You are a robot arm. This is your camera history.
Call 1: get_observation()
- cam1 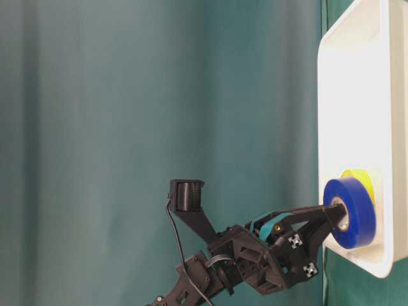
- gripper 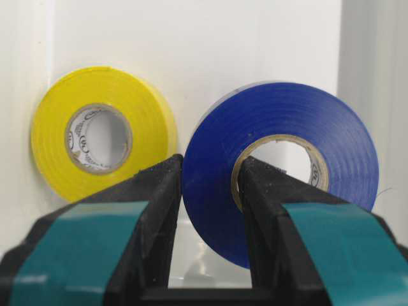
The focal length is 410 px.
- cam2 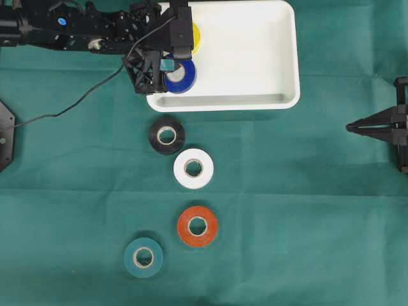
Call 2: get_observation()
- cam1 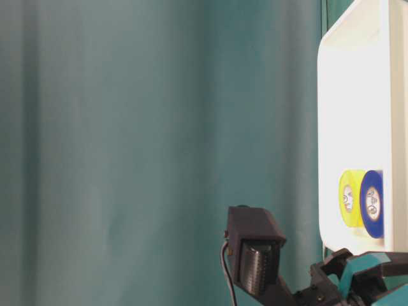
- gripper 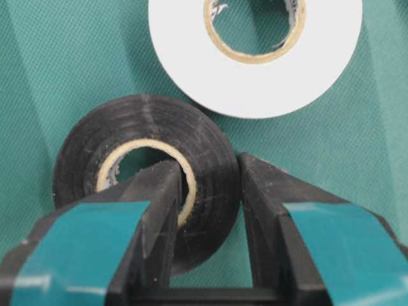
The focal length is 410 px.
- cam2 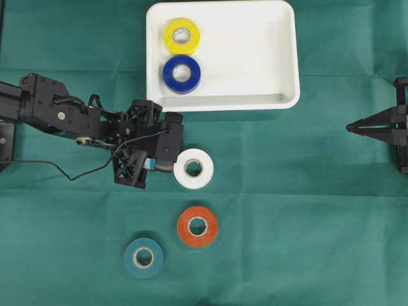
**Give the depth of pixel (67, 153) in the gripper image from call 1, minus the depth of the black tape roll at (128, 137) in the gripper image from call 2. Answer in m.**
0.072 metres

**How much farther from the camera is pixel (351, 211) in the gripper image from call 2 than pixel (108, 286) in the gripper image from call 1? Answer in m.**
0.026 metres

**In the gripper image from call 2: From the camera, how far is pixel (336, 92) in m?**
0.159 metres

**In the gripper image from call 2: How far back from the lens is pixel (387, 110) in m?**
0.158 metres

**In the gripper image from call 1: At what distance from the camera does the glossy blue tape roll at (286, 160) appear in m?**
0.208 metres

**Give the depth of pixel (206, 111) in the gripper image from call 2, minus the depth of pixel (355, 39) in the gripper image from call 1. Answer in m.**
-0.038 metres

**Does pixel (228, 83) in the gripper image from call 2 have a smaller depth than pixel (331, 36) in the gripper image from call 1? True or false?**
True

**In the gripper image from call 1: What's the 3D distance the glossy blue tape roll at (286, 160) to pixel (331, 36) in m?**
0.066 metres

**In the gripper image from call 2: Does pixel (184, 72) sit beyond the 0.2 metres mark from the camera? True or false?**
False

